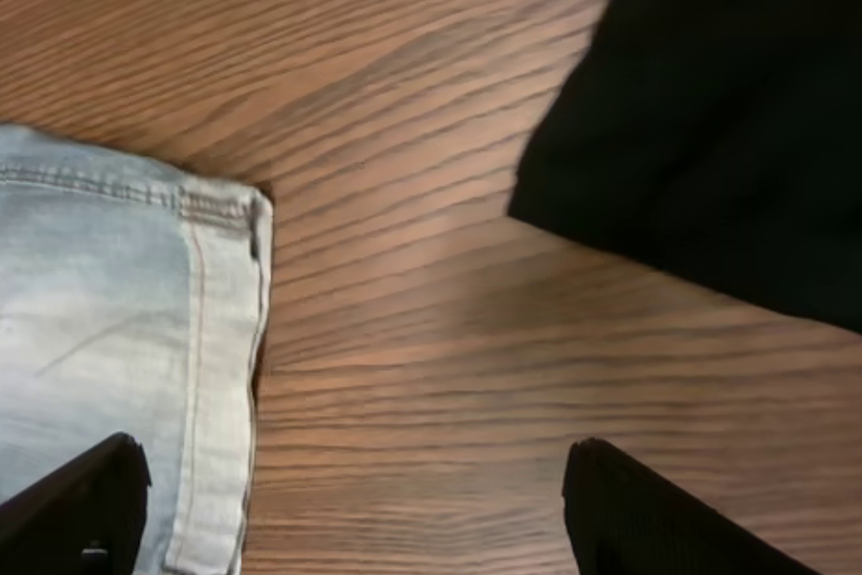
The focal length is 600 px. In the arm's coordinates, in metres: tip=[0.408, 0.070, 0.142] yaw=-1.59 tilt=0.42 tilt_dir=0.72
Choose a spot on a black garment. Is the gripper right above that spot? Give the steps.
Black garment: at (721, 163)
Spot straight below the gripper: (463, 294)
Gap right in the picture ≈ 0.084 m
Gap up in the picture ≈ 0.052 m
Picture right, in the arm's axes = (cos(yaw), sin(yaw)) = (cos(-1.59), sin(-1.59)) = (-0.019, -1.000)
Picture up, in the arm's axes = (-sin(yaw), cos(yaw)) = (1.000, -0.019)
Move = gap right * picture right + gap up * picture up = 0.084 * (-0.019, -1.000) + 0.052 * (1.000, -0.019) = (0.050, -0.085) m
Target = tip + move = (0.408, 0.070) + (0.050, -0.085) = (0.458, -0.015) m
Distance to move = sqrt(0.050^2 + (-0.085)^2) = 0.099 m
Lined up (within 0.02 m)? 0.099 >= 0.02, so no
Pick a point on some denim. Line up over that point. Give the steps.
Denim: at (21, 273)
Spot straight below the gripper: (463, 294)
Gap right in the picture ≈ -0.222 m
Gap up in the picture ≈ -0.003 m
Picture right, in the arm's axes = (cos(yaw), sin(yaw)) = (cos(-1.59), sin(-1.59)) = (-0.019, -1.000)
Picture up, in the arm's axes = (-sin(yaw), cos(yaw)) = (1.000, -0.019)
Move = gap right * picture right + gap up * picture up = -0.222 * (-0.019, -1.000) + (-0.003) * (1.000, -0.019) = (0.001, 0.222) m
Target = tip + move = (0.408, 0.070) + (0.001, 0.222) = (0.409, 0.292) m
Distance to move = sqrt(0.001^2 + 0.222^2) = 0.222 m
Already lined up (within 0.02 m)? 0.222 >= 0.02, so no
